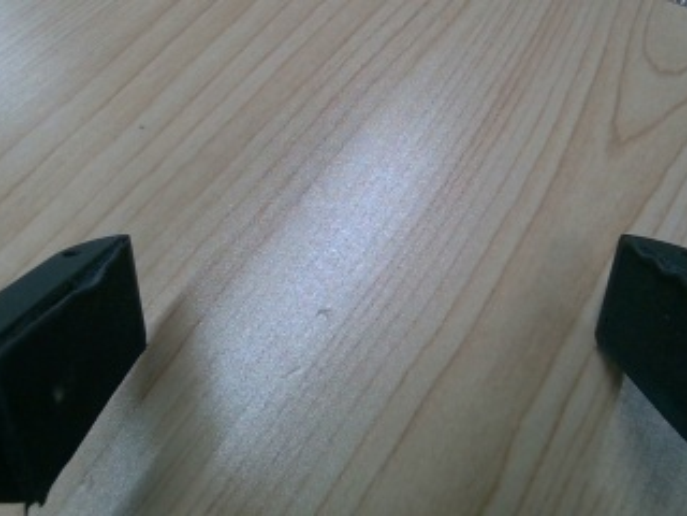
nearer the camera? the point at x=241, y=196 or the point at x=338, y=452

The point at x=338, y=452.

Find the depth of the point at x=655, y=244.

0.079 m.

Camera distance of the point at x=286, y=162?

0.118 m.

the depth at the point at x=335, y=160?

0.118 m.

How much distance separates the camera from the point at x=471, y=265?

0.105 m.

